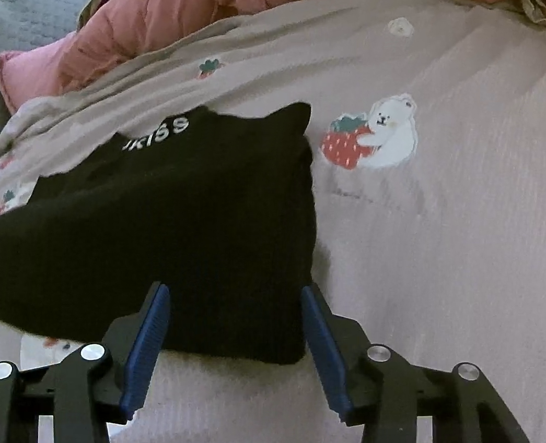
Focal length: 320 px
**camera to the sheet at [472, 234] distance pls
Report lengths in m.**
0.161

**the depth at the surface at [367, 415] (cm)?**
6.5

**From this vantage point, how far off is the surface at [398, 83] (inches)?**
10.8

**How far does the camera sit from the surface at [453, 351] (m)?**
0.123

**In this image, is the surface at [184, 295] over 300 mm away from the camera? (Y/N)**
N

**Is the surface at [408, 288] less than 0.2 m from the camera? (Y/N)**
Y

